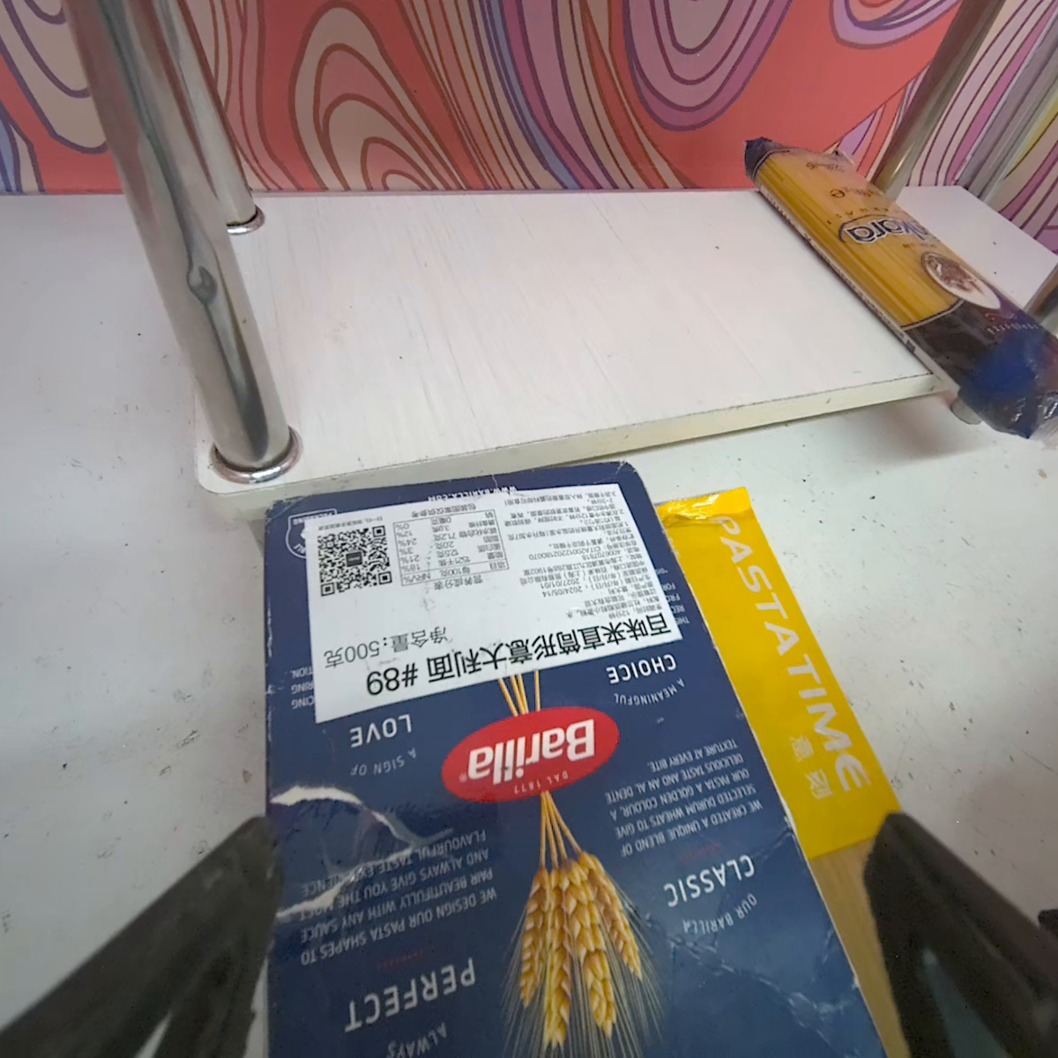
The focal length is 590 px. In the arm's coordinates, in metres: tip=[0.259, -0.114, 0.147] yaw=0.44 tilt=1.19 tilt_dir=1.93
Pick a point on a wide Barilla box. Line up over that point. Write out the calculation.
Wide Barilla box: pixel (551, 883)
Where the gripper would land: (520, 927)
Gap right in the image ≈ 0.007 m
Gap up in the image ≈ 0.009 m
Image right, in the arm's axes = (cos(yaw), sin(yaw)) = (cos(0.44), sin(0.44)) = (0.905, 0.426)
Image up, in the arm's axes = (-sin(yaw), cos(yaw)) = (-0.426, 0.905)
Move = gap right × image right + gap up × image up = 0.007 × (0.905, 0.426) + 0.009 × (-0.426, 0.905) = (0.003, 0.011) m
Target = tip + move = (0.259, -0.114) + (0.003, 0.011) = (0.262, -0.103) m
Distance to move = √(0.003² + 0.011²) = 0.011 m
Lined up before the move (within 0.02 m)? 0.011 < 0.02, so yes
